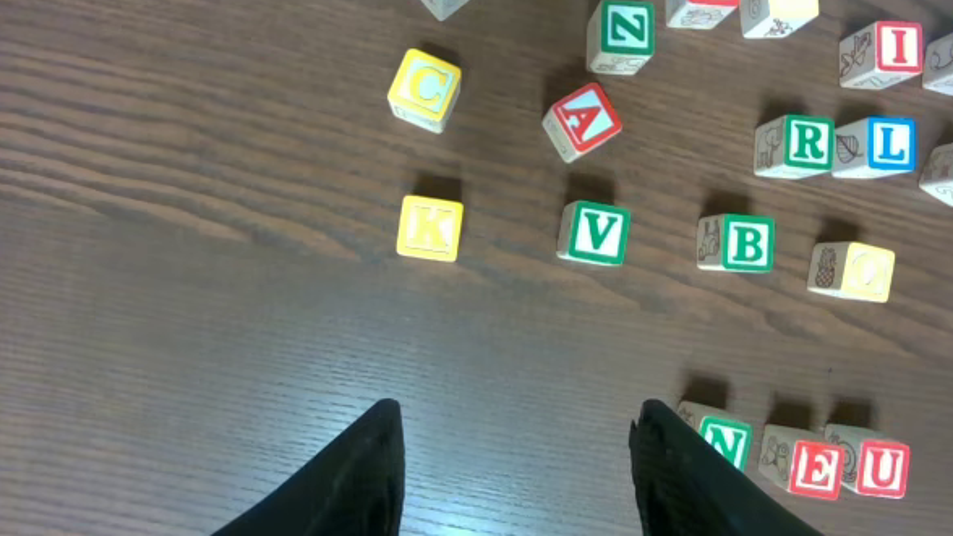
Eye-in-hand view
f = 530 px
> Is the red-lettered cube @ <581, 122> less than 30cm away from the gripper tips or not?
yes
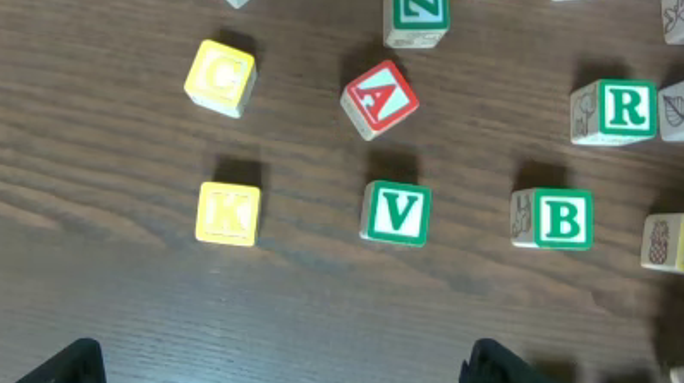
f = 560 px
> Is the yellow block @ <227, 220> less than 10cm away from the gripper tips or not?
no
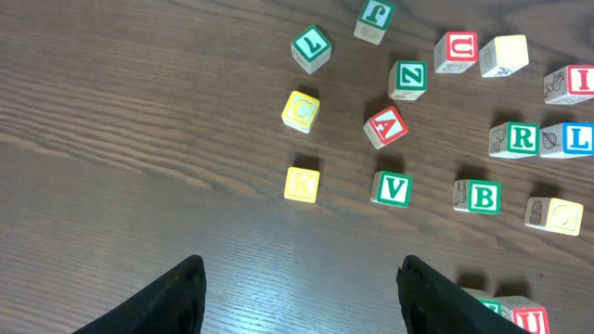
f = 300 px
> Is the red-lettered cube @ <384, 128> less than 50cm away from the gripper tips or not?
yes
